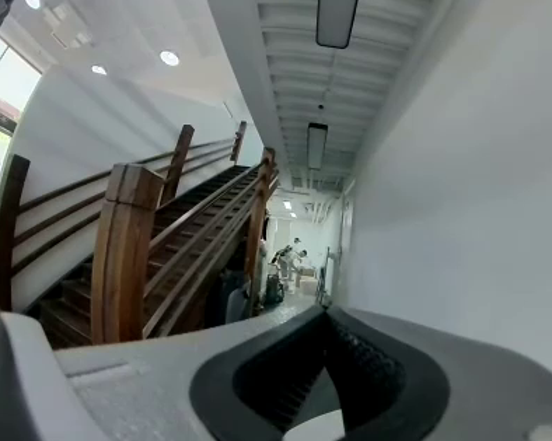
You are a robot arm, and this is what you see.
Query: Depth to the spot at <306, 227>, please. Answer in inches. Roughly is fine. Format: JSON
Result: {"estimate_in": 151}
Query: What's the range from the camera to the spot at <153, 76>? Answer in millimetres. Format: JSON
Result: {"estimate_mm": 2483}
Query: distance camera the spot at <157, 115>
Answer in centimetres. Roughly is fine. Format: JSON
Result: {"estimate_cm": 270}
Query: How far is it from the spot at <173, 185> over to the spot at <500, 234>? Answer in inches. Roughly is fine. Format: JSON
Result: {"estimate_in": 149}
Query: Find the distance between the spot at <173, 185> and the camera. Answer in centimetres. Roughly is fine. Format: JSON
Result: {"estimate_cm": 333}
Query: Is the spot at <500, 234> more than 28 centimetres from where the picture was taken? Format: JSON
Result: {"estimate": true}
